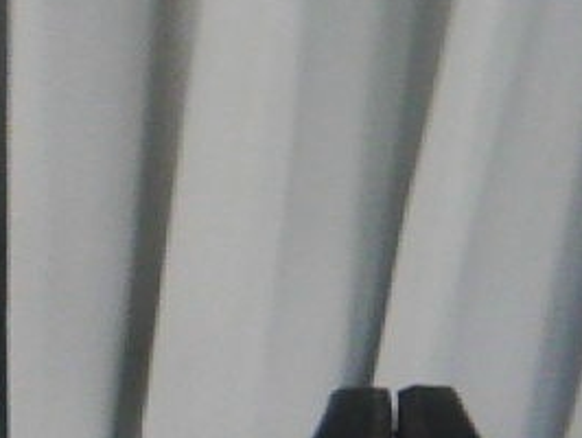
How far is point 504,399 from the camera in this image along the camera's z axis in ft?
1.988

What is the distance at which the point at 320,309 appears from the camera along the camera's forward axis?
1.962 feet

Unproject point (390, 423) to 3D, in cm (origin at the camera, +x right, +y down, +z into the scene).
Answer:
(1.0, 2.0, 10.5)

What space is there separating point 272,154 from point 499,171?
117 millimetres

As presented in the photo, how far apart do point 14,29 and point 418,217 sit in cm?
22.9

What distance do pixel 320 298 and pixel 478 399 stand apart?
0.107m

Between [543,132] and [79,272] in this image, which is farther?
[79,272]

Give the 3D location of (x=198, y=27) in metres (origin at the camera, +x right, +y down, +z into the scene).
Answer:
(-0.048, -0.100, 0.567)

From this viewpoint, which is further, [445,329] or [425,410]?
[445,329]

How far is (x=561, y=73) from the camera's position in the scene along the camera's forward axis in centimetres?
53.0

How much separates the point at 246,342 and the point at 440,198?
142 mm

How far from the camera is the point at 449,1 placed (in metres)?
0.538

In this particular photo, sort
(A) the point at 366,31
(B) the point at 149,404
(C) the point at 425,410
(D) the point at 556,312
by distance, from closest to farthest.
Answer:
(C) the point at 425,410
(A) the point at 366,31
(D) the point at 556,312
(B) the point at 149,404

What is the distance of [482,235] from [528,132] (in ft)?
0.195

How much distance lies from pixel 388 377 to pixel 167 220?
155 millimetres

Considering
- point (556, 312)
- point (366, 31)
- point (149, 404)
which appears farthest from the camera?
point (149, 404)

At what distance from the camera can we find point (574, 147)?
546 millimetres

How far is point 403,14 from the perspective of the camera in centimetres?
54.3

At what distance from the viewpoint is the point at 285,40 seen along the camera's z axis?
0.532 meters

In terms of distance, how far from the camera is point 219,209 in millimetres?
582

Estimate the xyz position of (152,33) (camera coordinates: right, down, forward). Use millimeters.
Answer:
(-73, -98, 580)

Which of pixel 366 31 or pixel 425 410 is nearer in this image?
pixel 425 410

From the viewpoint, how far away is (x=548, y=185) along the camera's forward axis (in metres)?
0.551
